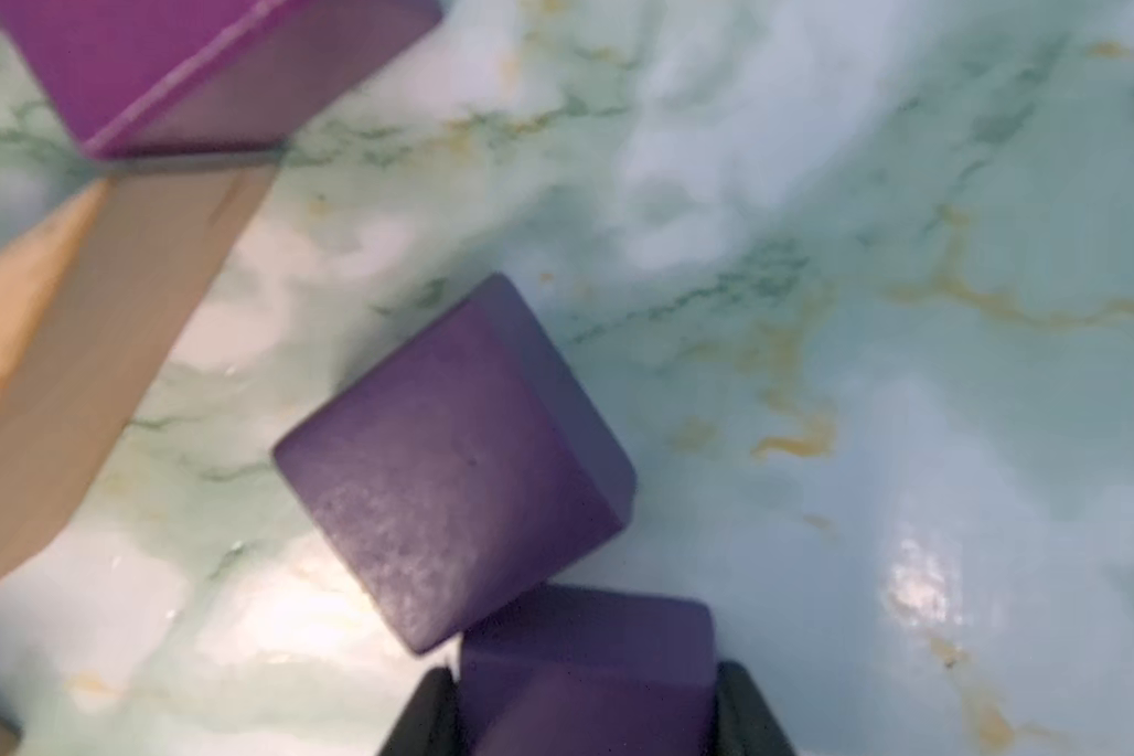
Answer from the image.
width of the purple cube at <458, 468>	1.3 inches
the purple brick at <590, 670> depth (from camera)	3.2 inches
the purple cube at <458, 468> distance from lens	3.2 inches
